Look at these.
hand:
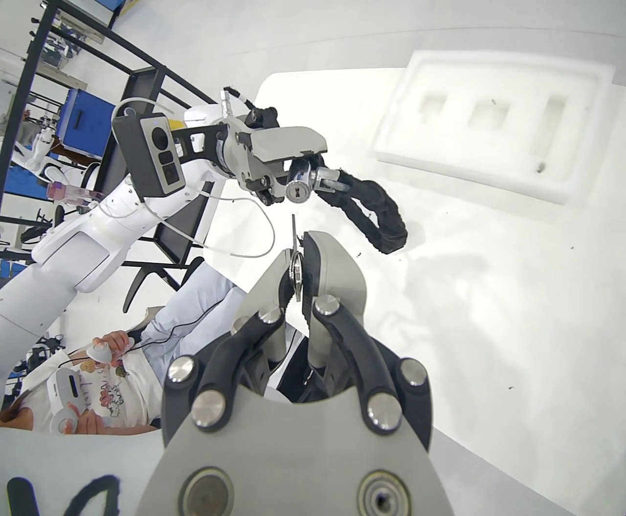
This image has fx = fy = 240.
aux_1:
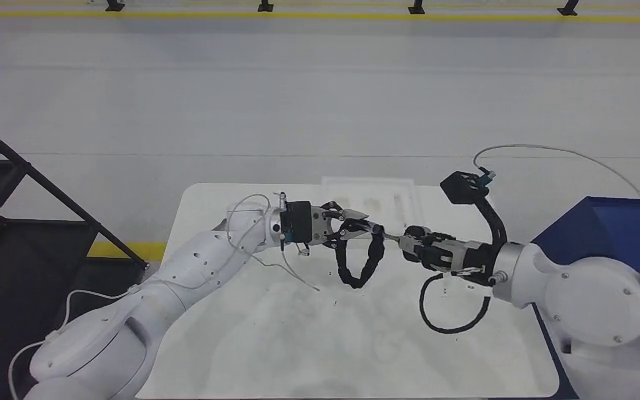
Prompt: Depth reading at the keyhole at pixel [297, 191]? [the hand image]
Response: 0.174 m.

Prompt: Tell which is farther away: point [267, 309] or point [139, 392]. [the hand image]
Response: Point [139, 392].

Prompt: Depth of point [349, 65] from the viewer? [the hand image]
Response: 1.200 m.

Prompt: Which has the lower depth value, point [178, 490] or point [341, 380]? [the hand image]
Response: Point [178, 490].

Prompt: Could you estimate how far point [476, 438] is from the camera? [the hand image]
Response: 0.337 m.

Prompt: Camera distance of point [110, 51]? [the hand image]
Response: 3.381 m.

